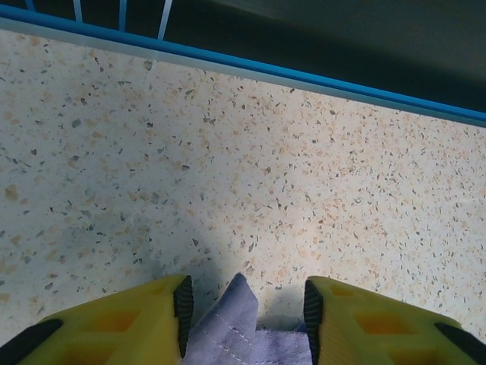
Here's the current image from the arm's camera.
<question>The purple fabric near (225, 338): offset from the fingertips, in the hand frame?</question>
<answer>About 0.7 cm to the left, 1.8 cm down and 0.4 cm back.</answer>
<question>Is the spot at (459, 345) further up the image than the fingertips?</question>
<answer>No.</answer>
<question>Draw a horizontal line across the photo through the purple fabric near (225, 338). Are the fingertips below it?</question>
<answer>No.</answer>
